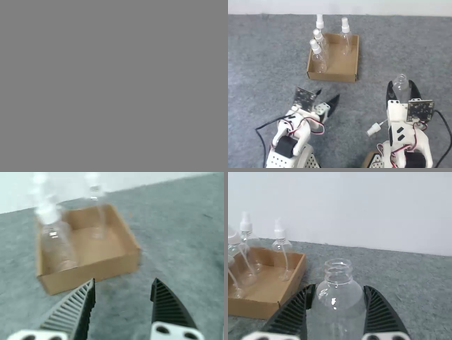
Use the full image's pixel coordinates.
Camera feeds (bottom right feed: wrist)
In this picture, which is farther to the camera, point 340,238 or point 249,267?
point 340,238

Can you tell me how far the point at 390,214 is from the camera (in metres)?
0.47

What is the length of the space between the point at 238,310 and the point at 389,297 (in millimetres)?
303

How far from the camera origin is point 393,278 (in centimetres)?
41.6

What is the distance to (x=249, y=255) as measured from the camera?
0.36 meters

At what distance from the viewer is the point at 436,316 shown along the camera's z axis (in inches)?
12.92

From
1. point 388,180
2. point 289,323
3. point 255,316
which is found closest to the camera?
point 289,323

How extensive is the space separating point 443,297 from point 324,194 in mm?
405

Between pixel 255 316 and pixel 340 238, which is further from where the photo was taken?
pixel 340 238

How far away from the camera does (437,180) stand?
42.1 centimetres

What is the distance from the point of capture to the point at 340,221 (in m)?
0.49

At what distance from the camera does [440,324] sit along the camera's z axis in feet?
1.02

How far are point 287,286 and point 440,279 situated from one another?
39.8 cm

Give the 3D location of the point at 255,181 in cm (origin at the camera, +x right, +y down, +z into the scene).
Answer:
(-23.6, -20.2, 42.4)

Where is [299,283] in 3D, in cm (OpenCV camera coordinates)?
(-10.1, 6.3, 36.5)

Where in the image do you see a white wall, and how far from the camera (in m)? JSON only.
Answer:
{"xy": [368, 207], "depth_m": 0.463}

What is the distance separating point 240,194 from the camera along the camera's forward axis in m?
0.44

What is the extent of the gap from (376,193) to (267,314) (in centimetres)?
39.4
